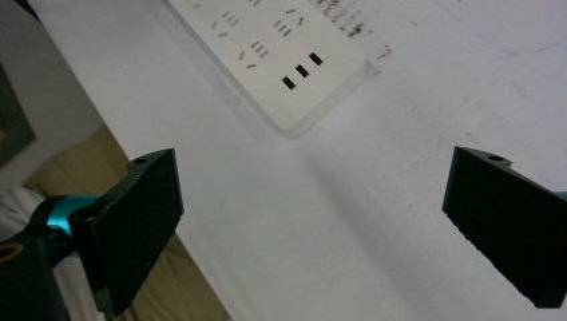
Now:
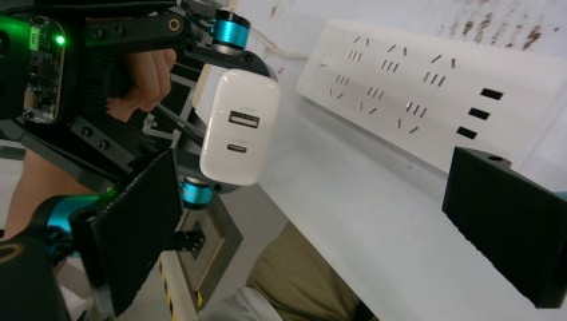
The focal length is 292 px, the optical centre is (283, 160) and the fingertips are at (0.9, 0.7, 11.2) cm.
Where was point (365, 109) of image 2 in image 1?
[217, 30]
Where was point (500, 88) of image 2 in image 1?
[322, 57]
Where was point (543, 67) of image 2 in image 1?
[351, 53]
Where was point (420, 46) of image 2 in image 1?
out of view
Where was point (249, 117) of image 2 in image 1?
out of view
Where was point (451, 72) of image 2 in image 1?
[296, 28]
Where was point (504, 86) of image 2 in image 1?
[325, 57]
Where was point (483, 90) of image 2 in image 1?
[311, 53]
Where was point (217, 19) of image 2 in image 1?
out of view
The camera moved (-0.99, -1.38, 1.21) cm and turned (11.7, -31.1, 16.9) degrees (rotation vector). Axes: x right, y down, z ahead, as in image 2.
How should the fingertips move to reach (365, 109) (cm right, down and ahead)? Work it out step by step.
Match in image 1: (217, 30)
Lens distortion: small, but there's too little parallax to triangulate reliably
Depth ~ 25.4 cm
Right of the camera = (x - centre x) * depth / focal length = (365 - 283) * 25.4 / 292 = 7.1 cm
Down from the camera = (y - centre y) * depth / focal length = (109 - 160) * 25.4 / 292 = -4.4 cm
Offset = (right, down, depth) - fingertips = (7.1, -4.4, 25.4) - (0.9, 0.7, 11.2) = (6.2, -5.1, 14.2) cm
Between the fingers? no
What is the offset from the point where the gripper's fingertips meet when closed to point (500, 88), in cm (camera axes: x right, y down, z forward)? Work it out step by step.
Match in image 1: (322, 57)
Lens distortion: small, but there's too little parallax to triangulate reliably
Depth ~ 18.2 cm
Right of the camera ~ 13.7 cm
Down from the camera ~ -4.5 cm
Offset = (right, down, depth) - fingertips = (13.7, -4.5, 18.2) - (0.9, 0.7, 11.2) = (12.8, -5.2, 7.0) cm
Between the fingers? no
